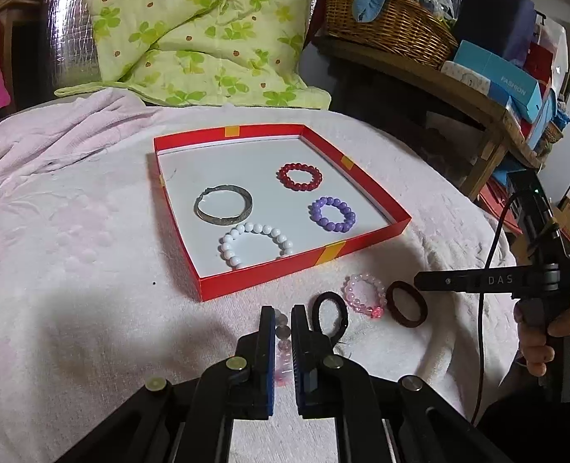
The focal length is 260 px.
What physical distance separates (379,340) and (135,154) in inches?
16.45

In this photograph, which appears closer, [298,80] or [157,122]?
[157,122]

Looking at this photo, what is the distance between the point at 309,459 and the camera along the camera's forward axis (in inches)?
4.84

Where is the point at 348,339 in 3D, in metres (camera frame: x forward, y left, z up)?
(0.198, -0.054, -0.090)

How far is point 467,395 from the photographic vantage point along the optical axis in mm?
166

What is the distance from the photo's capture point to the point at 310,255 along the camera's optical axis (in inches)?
8.89

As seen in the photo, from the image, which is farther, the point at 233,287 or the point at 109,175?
the point at 109,175

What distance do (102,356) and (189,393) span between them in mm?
143

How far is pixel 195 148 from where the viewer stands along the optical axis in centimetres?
36.4

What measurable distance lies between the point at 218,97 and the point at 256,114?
134mm

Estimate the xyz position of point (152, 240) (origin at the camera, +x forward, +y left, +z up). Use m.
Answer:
(0.234, 0.132, -0.007)

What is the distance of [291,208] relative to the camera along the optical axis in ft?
0.98

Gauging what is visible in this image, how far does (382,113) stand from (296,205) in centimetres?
96.6

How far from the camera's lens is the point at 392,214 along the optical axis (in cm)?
32.7

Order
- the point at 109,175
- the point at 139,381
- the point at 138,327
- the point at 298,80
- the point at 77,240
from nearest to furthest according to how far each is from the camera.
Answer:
the point at 139,381 → the point at 138,327 → the point at 77,240 → the point at 109,175 → the point at 298,80

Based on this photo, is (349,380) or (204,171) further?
(204,171)

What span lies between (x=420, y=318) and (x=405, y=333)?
0.03 metres

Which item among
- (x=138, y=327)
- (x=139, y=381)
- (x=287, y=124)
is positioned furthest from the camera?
(x=287, y=124)

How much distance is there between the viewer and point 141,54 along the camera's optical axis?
1.848 ft

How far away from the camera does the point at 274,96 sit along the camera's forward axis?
650mm

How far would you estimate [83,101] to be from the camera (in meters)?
0.34

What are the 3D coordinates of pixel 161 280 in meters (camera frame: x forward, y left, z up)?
(0.204, 0.109, -0.042)

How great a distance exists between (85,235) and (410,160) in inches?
26.18
